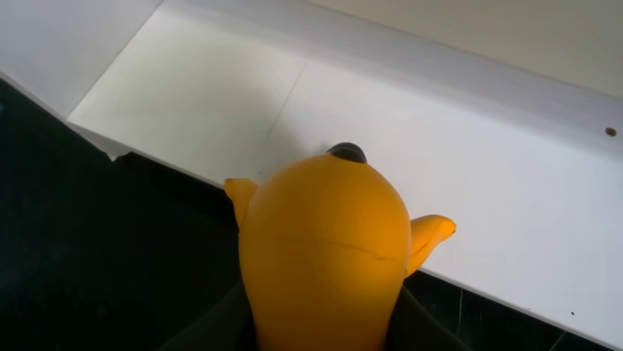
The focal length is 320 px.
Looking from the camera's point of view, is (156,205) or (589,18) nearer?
(589,18)

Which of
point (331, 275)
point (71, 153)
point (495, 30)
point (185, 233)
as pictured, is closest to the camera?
point (331, 275)

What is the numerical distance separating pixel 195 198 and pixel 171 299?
0.326 feet

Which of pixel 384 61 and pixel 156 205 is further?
pixel 156 205

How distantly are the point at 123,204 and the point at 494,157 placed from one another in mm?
348

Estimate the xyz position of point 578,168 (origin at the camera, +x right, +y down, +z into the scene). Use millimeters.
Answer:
(208, -6, 237)

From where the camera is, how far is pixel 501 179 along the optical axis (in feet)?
0.765

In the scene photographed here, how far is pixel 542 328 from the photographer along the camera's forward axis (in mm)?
279

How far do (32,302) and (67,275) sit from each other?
0.112 ft

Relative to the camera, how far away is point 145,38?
29.4 centimetres

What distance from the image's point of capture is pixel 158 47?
0.949ft

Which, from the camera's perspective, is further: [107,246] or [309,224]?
[107,246]

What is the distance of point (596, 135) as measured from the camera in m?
0.248

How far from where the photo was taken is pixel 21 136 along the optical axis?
1.184 ft

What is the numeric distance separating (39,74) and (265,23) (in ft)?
0.611

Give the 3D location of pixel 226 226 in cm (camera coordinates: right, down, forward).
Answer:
(-7.9, 5.1, 31.7)

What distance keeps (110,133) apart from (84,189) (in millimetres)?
121

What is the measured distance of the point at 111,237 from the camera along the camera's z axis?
31.2 cm

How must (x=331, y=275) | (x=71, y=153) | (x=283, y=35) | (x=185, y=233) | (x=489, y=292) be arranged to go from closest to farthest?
(x=331, y=275) → (x=489, y=292) → (x=283, y=35) → (x=185, y=233) → (x=71, y=153)

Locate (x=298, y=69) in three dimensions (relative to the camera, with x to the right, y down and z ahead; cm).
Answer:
(-0.5, -9.3, 27.5)

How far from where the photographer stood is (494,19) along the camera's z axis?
0.780 ft

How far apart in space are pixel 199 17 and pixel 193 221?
0.656 feet

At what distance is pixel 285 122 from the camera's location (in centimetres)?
25.5
